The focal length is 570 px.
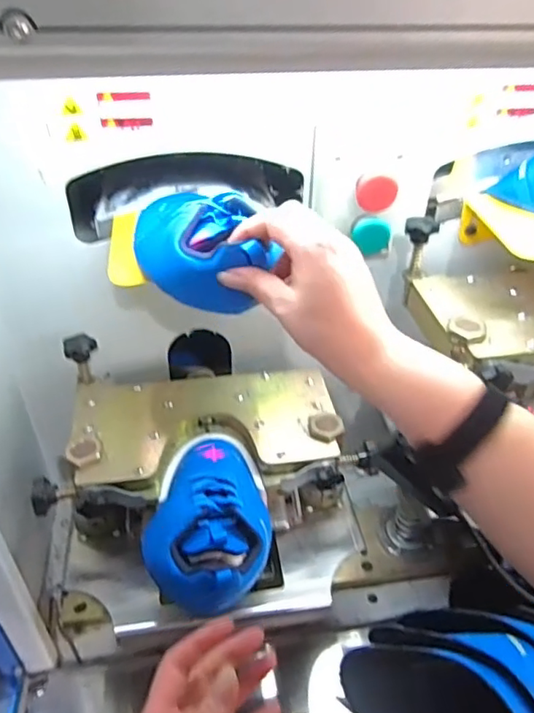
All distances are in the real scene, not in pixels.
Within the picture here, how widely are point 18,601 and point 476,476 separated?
1.466 ft

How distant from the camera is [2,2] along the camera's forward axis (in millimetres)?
243

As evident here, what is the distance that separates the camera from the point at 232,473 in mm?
564

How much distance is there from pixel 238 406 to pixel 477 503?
0.325 m

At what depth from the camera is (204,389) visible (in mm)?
650

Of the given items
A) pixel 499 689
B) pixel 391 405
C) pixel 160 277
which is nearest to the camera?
pixel 391 405

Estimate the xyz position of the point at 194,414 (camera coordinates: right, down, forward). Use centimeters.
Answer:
(-8.0, 6.4, 62.7)

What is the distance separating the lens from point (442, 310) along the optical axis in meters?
0.580

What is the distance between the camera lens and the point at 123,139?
52.8 cm

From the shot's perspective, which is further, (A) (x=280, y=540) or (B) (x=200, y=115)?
(A) (x=280, y=540)

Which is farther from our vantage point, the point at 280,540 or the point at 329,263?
the point at 280,540

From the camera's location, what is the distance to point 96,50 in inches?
10.61

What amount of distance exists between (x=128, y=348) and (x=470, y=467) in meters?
0.452

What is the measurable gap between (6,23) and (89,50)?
0.036 meters

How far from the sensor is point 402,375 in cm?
35.0

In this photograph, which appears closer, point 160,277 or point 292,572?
point 160,277

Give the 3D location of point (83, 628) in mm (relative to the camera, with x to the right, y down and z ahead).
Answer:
(-220, 325, 679)

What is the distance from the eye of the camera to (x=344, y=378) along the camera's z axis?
37.0cm

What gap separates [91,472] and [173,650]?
21.9cm

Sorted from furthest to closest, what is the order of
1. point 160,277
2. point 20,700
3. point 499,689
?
1. point 20,700
2. point 499,689
3. point 160,277

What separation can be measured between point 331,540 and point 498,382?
0.250 meters

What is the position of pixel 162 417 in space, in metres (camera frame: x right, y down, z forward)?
(-0.114, 0.067, 0.619)

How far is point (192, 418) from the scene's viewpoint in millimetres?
624
